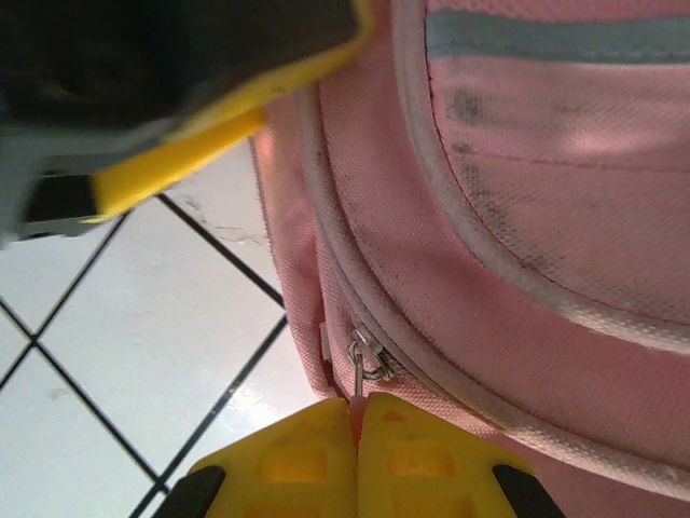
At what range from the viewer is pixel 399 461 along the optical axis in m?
0.070

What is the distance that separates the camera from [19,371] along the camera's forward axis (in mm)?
217

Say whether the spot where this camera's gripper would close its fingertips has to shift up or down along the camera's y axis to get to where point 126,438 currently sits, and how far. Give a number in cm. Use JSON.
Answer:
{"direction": "down", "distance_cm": 4.8}

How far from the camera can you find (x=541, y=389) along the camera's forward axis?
117 mm

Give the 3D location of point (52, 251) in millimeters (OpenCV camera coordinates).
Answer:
(-153, -6, 220)

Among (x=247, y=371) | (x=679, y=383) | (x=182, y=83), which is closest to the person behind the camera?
(x=182, y=83)

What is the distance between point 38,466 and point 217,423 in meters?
0.101

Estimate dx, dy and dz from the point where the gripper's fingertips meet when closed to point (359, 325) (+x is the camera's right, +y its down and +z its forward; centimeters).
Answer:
(0.3, -1.5, 4.0)

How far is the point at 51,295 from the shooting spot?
217 mm

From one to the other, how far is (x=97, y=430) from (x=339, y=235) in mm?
162

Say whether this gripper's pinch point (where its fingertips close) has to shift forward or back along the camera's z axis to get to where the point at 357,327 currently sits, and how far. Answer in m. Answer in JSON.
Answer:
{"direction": "forward", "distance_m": 0.039}

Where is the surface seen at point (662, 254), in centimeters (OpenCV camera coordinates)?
(8.5, -0.3, 11.2)

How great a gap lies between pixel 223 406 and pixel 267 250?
72 mm

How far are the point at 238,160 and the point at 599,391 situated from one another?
16.9 centimetres

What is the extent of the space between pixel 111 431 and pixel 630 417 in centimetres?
21.0

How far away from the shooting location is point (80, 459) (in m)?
0.202

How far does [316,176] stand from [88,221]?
6.5 centimetres

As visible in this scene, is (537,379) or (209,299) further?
(209,299)

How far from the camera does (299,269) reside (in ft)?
0.495

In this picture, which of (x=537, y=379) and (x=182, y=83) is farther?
(x=537, y=379)

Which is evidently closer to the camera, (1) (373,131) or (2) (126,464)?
(1) (373,131)

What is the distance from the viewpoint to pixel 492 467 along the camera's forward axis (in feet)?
0.201

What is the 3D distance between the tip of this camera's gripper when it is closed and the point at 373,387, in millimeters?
43

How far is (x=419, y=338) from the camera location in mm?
125

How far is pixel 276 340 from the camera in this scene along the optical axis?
0.186m

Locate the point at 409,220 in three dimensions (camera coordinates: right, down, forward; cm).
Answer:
(2.0, -1.3, 13.0)

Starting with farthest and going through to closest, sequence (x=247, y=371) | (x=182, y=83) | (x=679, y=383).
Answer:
(x=247, y=371), (x=679, y=383), (x=182, y=83)
